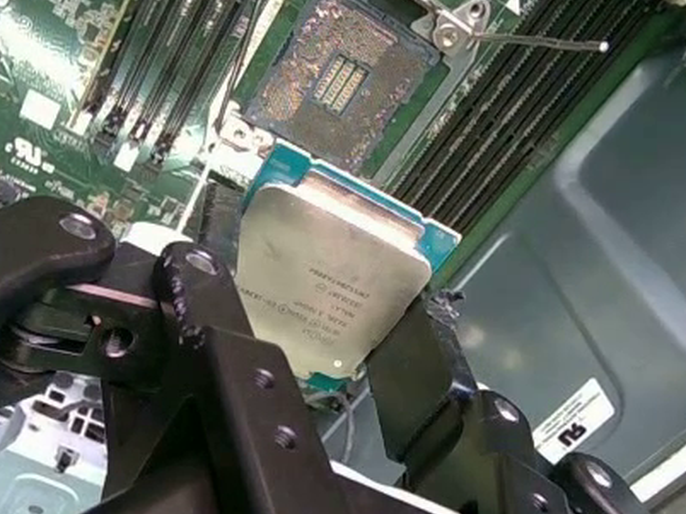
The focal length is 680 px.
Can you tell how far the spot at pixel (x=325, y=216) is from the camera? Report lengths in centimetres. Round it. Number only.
14
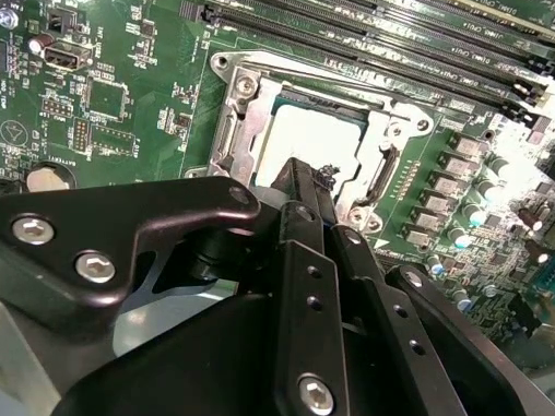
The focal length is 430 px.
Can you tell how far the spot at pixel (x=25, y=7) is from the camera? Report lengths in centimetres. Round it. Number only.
17
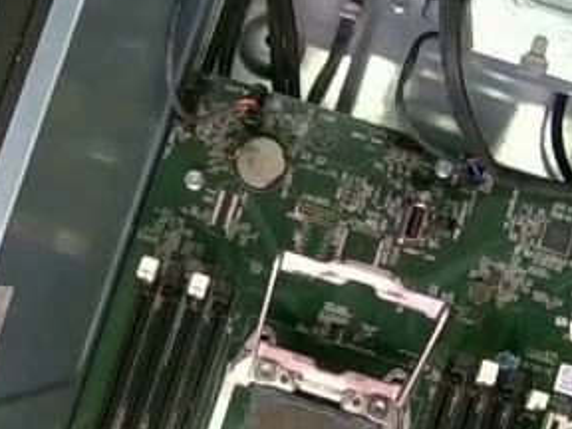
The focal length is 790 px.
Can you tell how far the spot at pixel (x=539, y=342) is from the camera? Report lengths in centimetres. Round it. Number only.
31
